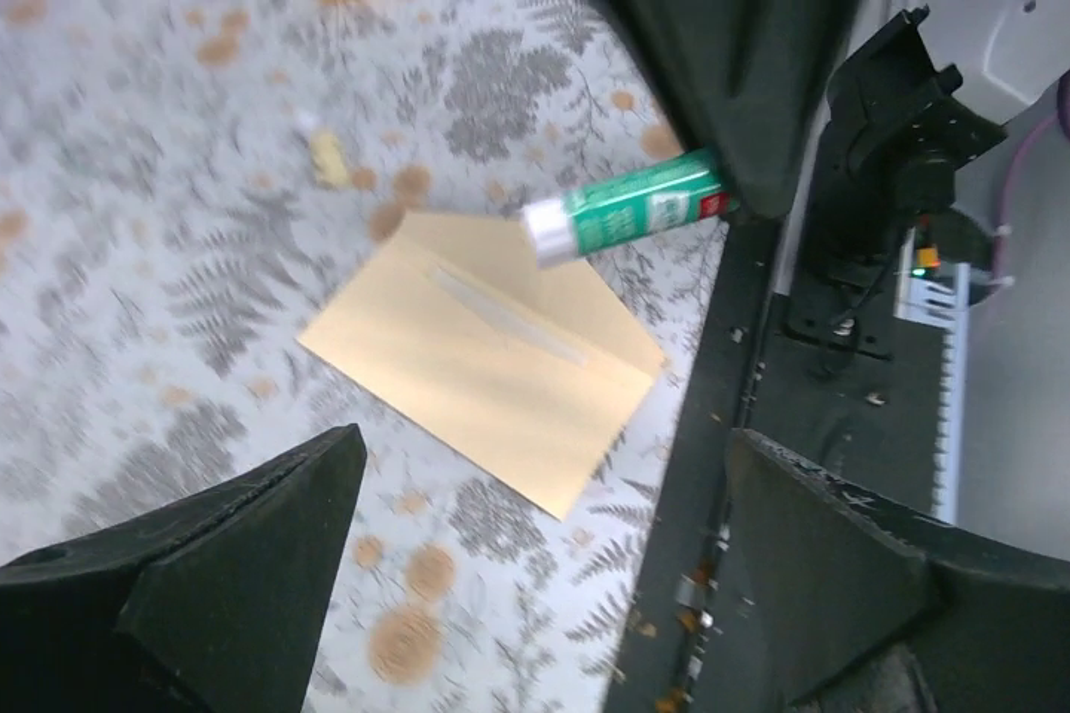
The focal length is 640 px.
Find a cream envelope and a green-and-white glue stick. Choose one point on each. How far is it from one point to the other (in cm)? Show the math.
Cream envelope: pixel (503, 349), depth ≈ 43.0 cm
Green-and-white glue stick: pixel (665, 196), depth ≈ 17.8 cm
Gap in the image plane ≈ 7.4 cm
Depth gap = 43.0 − 17.8 = 25.2 cm
Total distance = √(gap in the image plane² + depth gap²) = √(7.4² + 25.2²) = 26.3 cm
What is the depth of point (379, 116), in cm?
52.6
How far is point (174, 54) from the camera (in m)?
0.56
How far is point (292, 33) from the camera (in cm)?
57.0
